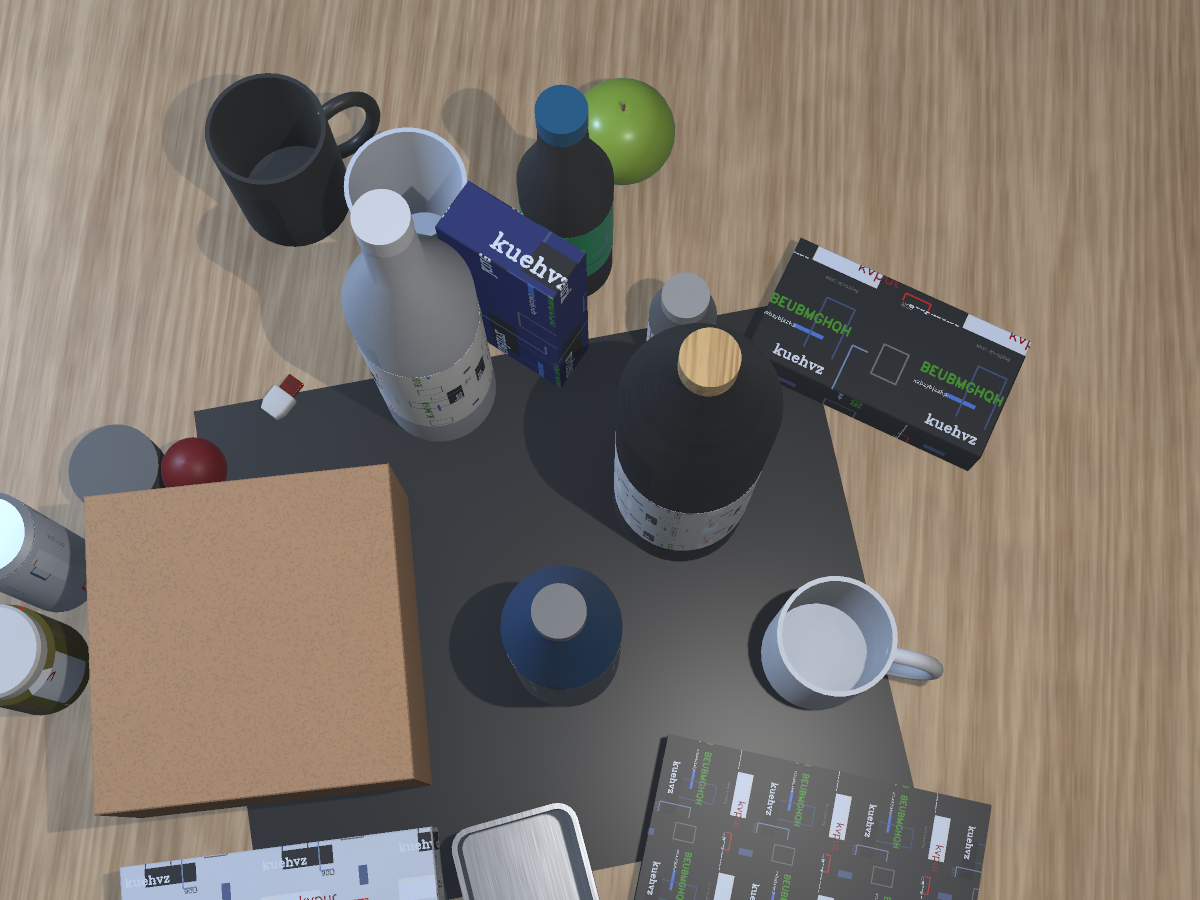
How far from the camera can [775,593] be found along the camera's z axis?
1.04 metres

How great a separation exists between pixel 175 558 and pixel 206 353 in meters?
0.19

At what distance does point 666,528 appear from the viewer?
0.94 meters

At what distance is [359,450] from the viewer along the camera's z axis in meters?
1.06

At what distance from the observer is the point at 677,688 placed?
1.02m

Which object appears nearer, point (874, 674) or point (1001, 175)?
point (874, 674)

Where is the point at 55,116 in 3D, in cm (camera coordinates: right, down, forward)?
(-39.0, -23.9, 112.2)

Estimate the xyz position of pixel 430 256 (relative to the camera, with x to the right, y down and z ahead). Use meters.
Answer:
(-0.092, -0.105, 0.848)

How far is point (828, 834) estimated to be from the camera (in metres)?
0.97

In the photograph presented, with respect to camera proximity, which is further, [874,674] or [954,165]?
[954,165]

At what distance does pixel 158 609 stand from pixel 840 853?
0.44 metres

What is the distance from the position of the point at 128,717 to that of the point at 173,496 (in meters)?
0.13

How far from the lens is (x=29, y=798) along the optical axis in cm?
100.5

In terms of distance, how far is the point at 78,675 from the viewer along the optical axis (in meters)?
1.00

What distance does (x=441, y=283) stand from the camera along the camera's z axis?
85.6cm

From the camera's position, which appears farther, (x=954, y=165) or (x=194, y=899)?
(x=954, y=165)

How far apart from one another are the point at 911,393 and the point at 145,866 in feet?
1.86
